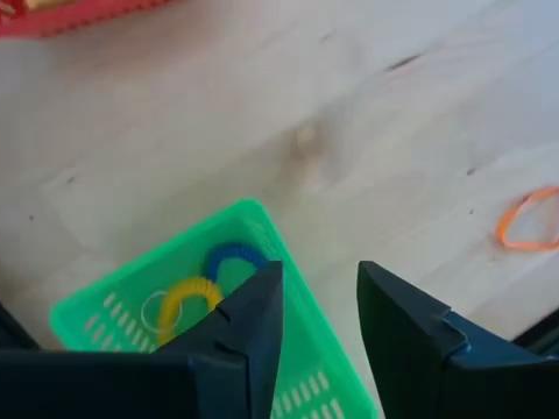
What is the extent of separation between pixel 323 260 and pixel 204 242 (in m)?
0.079

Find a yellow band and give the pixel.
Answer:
(185, 299)

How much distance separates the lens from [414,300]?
77 mm

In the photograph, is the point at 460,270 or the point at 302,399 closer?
the point at 302,399

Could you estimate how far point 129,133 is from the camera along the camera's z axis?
0.219 metres

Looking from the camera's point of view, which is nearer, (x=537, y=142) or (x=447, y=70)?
(x=447, y=70)

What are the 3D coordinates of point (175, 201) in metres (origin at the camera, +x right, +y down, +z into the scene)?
(-0.063, -0.005, 0.230)

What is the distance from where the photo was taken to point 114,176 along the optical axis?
22.2 cm

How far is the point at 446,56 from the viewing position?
24.4 cm

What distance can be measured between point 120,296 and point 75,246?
0.132 feet

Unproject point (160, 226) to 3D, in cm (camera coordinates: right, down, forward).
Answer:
(-7.3, 1.0, 23.1)

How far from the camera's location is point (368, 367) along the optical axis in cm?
27.4

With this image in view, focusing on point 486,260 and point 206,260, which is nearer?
point 206,260

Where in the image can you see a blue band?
(234, 251)

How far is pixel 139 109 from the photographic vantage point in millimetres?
218

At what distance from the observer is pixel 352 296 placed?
0.262 m

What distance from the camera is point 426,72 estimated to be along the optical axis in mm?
243

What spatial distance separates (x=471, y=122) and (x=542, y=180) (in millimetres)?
75

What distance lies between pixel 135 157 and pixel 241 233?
3.04 inches
